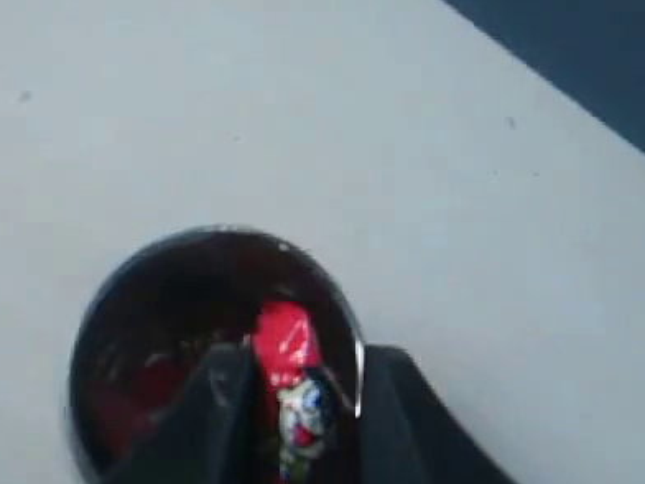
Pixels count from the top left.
[request] How far off is the red candy at column 290, row 397 from whoever took this picture, in inches?
[reply] 4.0
[request] How do point column 550, row 346 and the cup at column 119, row 303 compare, which is closer to the camera?
[reply] cup at column 119, row 303
[request] point column 533, row 99 or point column 278, row 242 nearer to camera
[reply] point column 278, row 242
